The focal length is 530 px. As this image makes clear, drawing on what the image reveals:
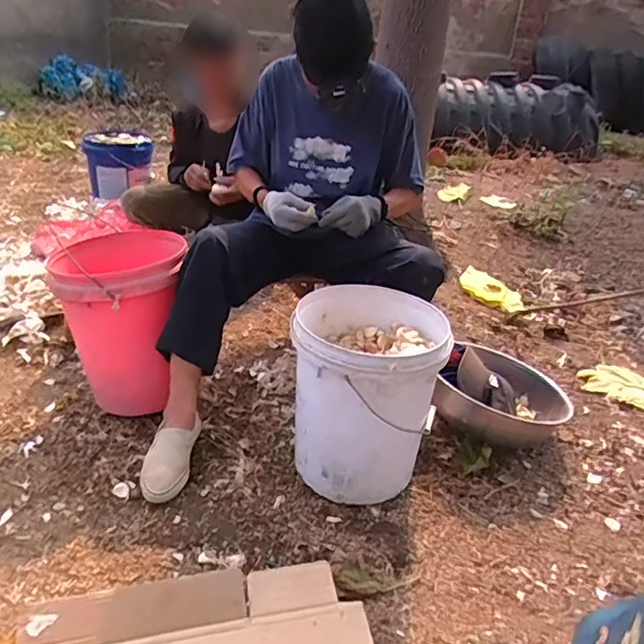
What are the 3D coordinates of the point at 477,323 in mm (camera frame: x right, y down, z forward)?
(572, 4, 1955)

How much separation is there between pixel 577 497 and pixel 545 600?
30.0cm

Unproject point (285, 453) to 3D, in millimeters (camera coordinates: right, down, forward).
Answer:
(-83, 303, 1235)

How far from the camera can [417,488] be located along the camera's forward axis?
116.8cm

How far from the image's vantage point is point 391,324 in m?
1.23

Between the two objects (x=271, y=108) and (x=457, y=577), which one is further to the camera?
(x=271, y=108)

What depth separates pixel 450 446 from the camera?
129.3 cm

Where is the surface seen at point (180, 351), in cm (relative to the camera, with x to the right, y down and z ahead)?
(-31.2, 6.4, 117.5)

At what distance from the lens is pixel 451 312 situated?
79.51 inches

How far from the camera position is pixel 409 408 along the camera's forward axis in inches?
40.00

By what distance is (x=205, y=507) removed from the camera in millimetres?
1074

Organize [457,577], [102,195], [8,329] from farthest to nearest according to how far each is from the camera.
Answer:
[102,195] > [8,329] > [457,577]

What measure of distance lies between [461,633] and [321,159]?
1098 millimetres

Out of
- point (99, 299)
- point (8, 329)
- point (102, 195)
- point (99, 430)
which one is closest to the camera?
point (99, 299)

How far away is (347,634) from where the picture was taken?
84.0 centimetres

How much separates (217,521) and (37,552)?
315 mm

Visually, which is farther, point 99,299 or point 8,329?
point 8,329

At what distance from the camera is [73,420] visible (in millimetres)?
1282

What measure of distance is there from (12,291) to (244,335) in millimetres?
756

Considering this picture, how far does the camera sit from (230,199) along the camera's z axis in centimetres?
189.6

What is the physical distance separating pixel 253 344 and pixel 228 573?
0.84 metres

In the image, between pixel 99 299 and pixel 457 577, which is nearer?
pixel 457 577

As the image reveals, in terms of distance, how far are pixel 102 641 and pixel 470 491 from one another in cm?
75.3
